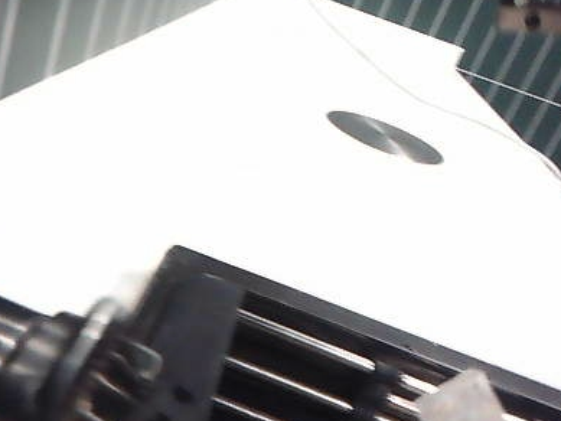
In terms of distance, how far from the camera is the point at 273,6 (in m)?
1.571

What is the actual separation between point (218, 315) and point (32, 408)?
212 millimetres

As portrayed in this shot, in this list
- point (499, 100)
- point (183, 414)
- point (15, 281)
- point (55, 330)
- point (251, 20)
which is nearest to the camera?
point (55, 330)

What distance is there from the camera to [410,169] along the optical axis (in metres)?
0.792

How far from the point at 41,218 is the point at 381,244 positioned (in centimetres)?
28.2

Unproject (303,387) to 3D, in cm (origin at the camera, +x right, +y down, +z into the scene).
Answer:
(1.4, 10.6, 39.3)

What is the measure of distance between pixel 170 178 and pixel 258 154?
0.487ft

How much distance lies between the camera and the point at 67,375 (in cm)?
14.5

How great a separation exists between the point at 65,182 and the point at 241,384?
0.182 m

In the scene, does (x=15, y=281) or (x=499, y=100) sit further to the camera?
(x=499, y=100)

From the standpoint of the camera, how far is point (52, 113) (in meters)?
0.436

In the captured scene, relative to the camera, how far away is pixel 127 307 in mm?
340

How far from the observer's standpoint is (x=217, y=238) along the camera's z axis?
0.452 m

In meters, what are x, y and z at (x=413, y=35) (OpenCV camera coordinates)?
(0.365, -0.486, 1.858)

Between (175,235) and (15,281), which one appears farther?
(175,235)

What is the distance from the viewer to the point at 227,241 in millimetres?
453

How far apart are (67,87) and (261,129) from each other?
0.992 ft

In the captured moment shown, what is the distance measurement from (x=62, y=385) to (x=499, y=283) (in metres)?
0.483

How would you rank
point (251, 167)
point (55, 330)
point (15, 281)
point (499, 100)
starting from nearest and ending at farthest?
point (55, 330)
point (15, 281)
point (251, 167)
point (499, 100)

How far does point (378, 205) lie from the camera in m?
0.637

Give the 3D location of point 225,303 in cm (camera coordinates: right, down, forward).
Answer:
(-3.1, 5.2, 36.6)

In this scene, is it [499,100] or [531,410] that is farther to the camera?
[499,100]

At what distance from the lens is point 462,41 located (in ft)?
6.199
